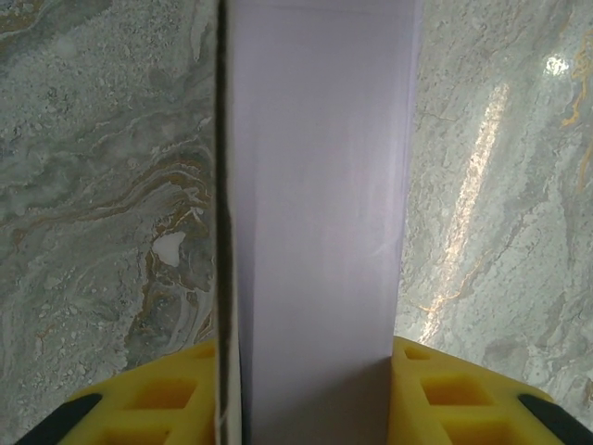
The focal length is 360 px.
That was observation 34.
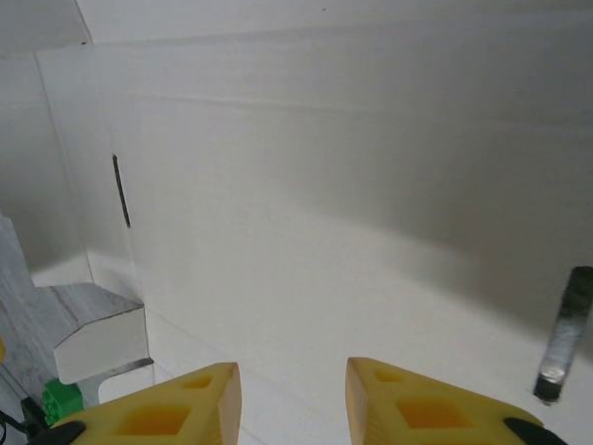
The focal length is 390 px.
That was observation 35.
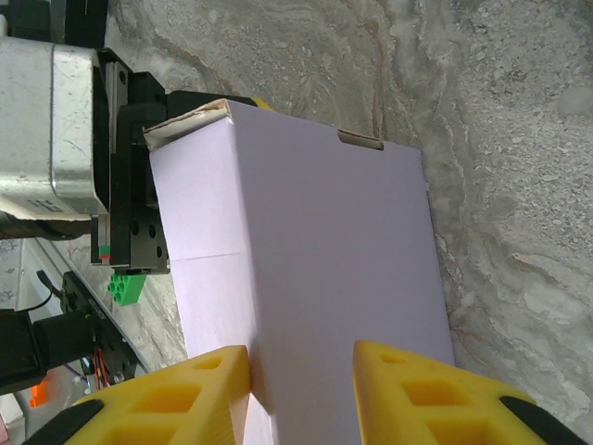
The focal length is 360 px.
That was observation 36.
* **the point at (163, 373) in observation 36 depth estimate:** 7.5 cm
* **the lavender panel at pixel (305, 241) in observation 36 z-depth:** 11.2 cm
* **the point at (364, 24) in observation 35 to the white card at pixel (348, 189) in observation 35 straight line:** 4.8 cm
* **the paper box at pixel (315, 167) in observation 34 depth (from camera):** 6.8 cm
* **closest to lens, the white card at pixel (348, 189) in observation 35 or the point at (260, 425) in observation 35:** The white card at pixel (348, 189) in observation 35
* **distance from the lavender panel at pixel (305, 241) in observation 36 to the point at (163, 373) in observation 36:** 5.5 cm
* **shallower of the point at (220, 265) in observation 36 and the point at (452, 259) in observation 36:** The point at (220, 265) in observation 36
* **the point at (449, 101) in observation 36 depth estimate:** 18.9 cm
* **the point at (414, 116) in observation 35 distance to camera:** 10.8 cm
